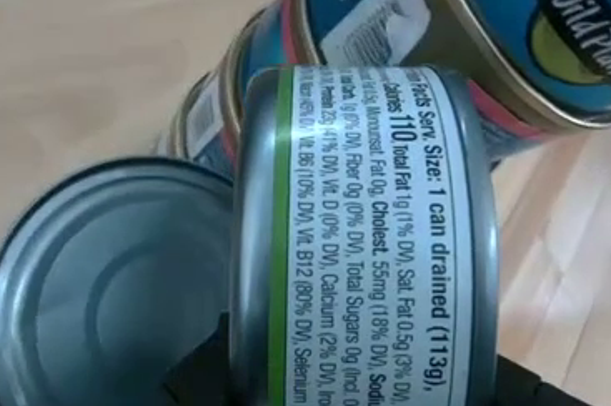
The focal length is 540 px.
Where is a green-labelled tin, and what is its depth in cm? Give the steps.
Pixel: (365, 283)
Edges: (232, 286), (496, 293)
Size in the image = √((496 - 232)² + (293 - 286)²) = 264 px
Physical size ≈ 3.6 cm
Distance = focal length · physical size / size in the image = 540 · 3.6 / 264 = 7.4 cm
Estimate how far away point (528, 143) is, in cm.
12.5
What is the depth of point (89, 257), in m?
0.116
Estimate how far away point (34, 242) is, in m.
0.111
